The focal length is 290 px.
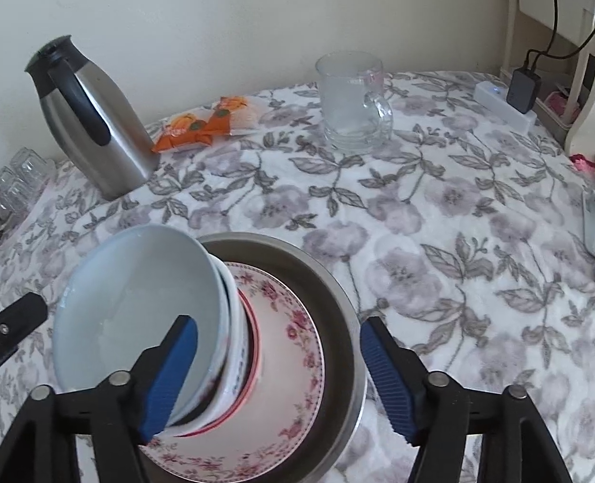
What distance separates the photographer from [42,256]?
380 mm

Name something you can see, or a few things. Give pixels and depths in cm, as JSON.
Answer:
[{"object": "floral plate", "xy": [294, 363], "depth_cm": 20.8}, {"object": "metal pan", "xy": [332, 282], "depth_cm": 21.5}, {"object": "pale blue bowl", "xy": [136, 301], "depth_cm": 15.5}, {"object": "desk", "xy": [437, 239], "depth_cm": 28.3}]

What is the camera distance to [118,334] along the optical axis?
0.477 feet

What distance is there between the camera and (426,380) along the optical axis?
73mm

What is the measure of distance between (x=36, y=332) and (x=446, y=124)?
0.69 metres

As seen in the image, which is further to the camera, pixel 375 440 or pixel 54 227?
pixel 54 227

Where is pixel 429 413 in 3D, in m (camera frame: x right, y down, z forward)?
(0.036, 0.046, 0.064)

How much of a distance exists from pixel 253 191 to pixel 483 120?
1.239ft

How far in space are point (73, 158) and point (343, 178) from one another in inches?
15.37

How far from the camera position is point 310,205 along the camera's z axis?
333mm

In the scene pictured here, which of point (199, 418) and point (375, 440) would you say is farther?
point (375, 440)

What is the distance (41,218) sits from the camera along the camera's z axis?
0.44 meters

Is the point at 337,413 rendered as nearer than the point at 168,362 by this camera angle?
No

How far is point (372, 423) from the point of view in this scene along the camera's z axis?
204 mm

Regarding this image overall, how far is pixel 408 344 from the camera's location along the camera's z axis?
236 millimetres

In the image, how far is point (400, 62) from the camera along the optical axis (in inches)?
19.38

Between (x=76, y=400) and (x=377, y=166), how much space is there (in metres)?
0.36

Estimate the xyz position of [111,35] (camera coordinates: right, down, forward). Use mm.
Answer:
(-340, -392, 366)
